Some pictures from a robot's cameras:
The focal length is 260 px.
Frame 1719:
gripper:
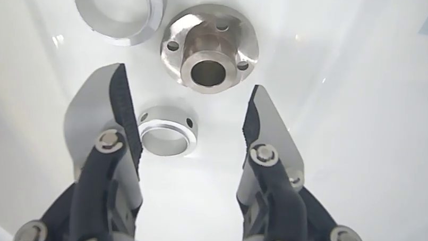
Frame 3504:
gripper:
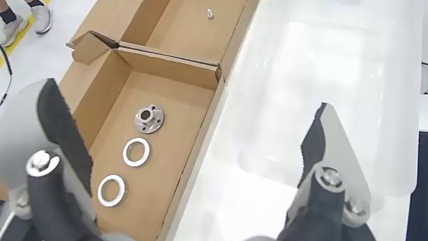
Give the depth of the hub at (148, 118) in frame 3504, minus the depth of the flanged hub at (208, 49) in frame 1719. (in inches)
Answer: 13.3 in.
